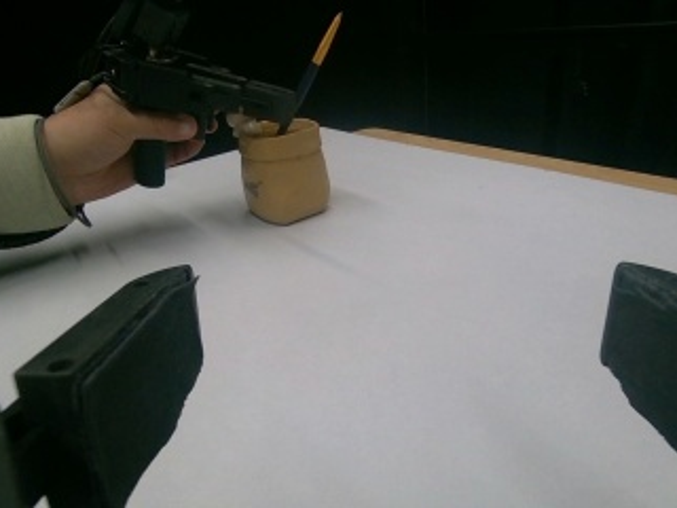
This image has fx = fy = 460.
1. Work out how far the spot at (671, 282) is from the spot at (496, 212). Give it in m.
0.312
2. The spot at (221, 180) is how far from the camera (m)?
0.538
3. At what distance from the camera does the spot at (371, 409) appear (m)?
0.207
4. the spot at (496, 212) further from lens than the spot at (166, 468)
Yes.
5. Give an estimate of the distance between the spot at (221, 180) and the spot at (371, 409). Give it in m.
0.395
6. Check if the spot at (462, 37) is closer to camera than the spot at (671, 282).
No.
